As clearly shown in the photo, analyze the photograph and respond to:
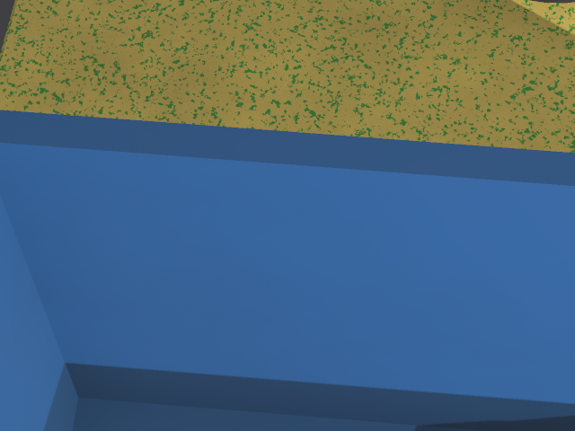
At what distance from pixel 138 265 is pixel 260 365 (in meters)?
0.094

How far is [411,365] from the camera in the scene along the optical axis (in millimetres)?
497

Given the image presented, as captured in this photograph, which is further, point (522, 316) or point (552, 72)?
point (552, 72)

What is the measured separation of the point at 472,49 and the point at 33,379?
1.030 ft

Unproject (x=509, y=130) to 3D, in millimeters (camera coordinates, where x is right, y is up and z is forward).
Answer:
(115, 44, 638)

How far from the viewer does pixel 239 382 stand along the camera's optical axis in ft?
1.737

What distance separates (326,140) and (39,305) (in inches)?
6.04

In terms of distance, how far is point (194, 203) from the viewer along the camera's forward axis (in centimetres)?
39.5

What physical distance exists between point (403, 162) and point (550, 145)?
0.283 m

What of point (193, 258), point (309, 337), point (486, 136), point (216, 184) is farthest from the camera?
point (486, 136)

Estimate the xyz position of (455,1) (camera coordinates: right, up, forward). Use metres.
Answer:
(0.092, 0.118, 0.679)

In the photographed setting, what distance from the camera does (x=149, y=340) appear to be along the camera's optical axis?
0.497 m

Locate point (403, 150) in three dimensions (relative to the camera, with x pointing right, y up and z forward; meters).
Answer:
(0.035, 0.020, 0.372)

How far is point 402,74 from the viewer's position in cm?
65.5

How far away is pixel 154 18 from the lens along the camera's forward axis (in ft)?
2.201

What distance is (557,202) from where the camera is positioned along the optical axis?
37.6 cm

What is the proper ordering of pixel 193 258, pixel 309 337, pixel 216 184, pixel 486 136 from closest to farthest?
pixel 216 184 → pixel 193 258 → pixel 309 337 → pixel 486 136

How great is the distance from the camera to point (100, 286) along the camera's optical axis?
0.456 meters

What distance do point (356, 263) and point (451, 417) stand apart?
150mm

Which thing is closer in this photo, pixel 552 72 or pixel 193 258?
pixel 193 258

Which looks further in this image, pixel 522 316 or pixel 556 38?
pixel 556 38

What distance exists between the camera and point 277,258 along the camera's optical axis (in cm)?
42.4

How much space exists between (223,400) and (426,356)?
0.107 m
